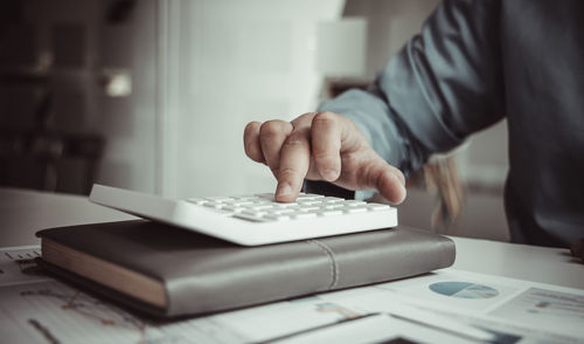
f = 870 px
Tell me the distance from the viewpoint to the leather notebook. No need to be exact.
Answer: About 0.45 metres.
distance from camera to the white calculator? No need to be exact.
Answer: About 0.50 metres.
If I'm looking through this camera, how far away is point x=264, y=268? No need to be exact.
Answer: About 0.46 metres.
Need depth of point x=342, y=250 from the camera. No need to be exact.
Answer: About 0.50 metres.
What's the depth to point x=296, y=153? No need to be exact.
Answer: About 0.64 metres.
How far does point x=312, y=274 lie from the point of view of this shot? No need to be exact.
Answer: About 0.48 metres.
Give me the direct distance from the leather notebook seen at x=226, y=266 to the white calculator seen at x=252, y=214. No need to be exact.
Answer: About 0.05 metres.
